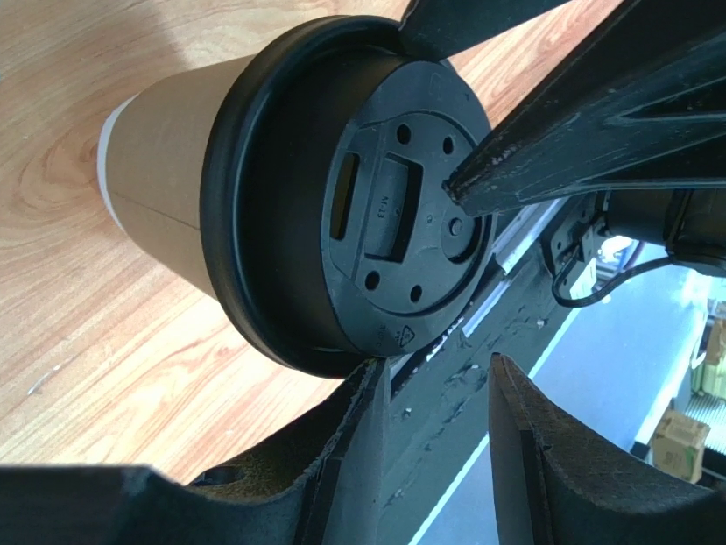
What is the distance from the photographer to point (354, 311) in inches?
4.97

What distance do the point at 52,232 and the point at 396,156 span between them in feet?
0.424

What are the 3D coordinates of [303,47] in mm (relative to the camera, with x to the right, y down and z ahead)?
(-12, -47, 124)

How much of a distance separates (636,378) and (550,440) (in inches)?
27.62

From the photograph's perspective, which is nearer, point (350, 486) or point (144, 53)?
point (350, 486)

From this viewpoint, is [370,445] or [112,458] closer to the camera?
[370,445]

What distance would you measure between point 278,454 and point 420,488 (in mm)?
332

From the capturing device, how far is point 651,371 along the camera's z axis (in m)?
0.736

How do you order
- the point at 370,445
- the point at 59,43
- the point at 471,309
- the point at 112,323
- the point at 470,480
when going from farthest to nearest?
the point at 470,480, the point at 471,309, the point at 112,323, the point at 59,43, the point at 370,445

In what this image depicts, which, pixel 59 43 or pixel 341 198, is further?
pixel 59 43

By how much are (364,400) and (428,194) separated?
55 mm

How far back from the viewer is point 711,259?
0.383 meters

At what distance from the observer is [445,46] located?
13.1 cm

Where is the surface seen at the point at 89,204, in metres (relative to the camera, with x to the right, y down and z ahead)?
(-0.090, -0.022, 0.204)

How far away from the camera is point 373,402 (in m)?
0.110

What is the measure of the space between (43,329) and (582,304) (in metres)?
0.362

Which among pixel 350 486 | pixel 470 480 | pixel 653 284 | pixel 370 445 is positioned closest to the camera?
pixel 350 486

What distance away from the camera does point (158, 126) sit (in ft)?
0.511

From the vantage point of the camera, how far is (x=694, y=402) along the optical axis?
3.874 meters

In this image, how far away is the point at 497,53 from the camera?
0.331 metres

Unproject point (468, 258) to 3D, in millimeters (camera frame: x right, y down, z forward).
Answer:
(29, -4, 156)

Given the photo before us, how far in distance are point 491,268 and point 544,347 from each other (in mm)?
115

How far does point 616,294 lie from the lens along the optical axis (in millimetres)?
561
